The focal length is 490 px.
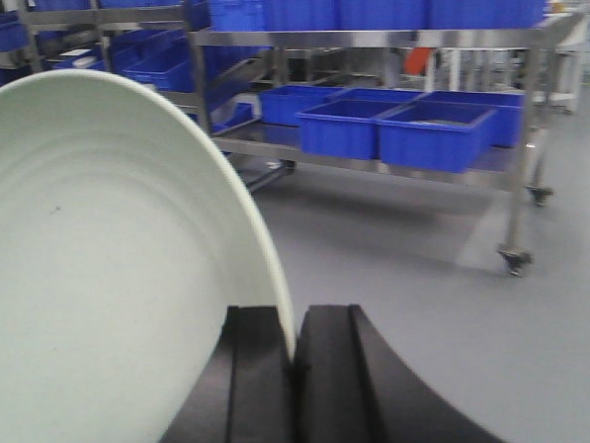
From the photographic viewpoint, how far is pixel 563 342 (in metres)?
1.574

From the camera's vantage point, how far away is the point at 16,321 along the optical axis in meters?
0.187

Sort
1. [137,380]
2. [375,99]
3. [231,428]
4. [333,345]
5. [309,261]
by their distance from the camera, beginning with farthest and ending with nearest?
1. [375,99]
2. [309,261]
3. [137,380]
4. [333,345]
5. [231,428]

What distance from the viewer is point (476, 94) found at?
2262 mm

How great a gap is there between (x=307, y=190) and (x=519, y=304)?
1376 mm

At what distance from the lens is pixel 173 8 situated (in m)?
2.306

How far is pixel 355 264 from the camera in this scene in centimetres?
204.1

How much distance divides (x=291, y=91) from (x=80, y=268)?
257.9 centimetres

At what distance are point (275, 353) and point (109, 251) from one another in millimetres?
97

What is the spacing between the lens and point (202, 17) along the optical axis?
2.376 m

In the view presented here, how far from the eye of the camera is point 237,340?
0.105 m

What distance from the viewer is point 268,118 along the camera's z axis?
2683mm

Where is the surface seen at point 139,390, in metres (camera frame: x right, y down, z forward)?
(-0.053, 0.058, 0.170)

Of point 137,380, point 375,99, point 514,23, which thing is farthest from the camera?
point 375,99

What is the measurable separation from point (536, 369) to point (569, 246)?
809 mm

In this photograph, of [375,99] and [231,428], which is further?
[375,99]

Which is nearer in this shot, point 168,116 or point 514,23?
point 168,116

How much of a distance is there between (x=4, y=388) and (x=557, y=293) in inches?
76.40

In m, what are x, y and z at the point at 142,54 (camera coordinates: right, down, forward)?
(-0.881, -0.967, 2.820)

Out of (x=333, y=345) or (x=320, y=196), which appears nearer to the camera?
(x=333, y=345)

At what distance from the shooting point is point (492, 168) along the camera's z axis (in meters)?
1.856

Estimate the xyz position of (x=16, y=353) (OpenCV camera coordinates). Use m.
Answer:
(-0.104, 0.049, 0.186)

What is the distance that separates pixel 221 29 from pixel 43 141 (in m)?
2.299
